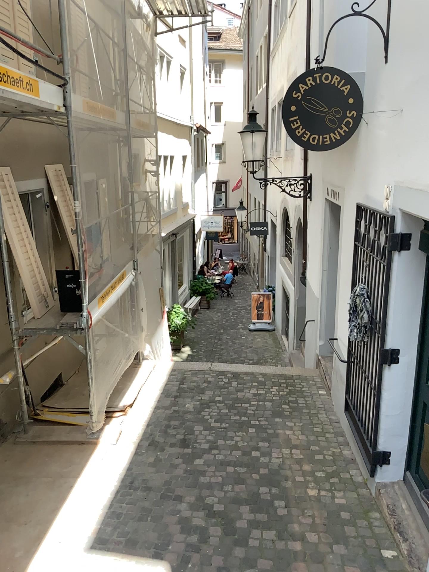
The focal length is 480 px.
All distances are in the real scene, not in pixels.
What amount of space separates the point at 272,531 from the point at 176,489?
35.7 inches

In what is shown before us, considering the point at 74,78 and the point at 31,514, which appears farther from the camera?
the point at 74,78

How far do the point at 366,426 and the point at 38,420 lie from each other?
3266 mm

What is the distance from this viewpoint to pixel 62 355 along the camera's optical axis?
4.88m

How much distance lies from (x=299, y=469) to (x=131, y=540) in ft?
5.42

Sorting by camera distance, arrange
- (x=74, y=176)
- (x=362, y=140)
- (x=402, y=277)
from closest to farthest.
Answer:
(x=402, y=277) → (x=362, y=140) → (x=74, y=176)

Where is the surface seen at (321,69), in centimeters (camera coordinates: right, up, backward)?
(80, 161, -358)

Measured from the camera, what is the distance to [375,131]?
12.6ft

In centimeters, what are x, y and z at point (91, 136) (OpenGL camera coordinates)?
(-119, 143, -460)

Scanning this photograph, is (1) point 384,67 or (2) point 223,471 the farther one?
(2) point 223,471

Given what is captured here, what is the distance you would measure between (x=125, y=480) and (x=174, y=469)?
447 millimetres

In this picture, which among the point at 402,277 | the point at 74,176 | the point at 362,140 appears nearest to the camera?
the point at 402,277

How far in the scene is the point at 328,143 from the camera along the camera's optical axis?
362 centimetres

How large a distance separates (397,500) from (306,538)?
0.80 m

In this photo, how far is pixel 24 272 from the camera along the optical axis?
4.78 m

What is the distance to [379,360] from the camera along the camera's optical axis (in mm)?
3557

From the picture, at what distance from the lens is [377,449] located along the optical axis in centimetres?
380

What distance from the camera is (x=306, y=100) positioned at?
3586 millimetres

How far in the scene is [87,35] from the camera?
445cm

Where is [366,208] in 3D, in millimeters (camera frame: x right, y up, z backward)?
(1298, 657, -4102)

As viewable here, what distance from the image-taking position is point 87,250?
4730 mm

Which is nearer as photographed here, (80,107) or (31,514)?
(31,514)

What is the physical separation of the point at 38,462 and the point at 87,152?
290 cm
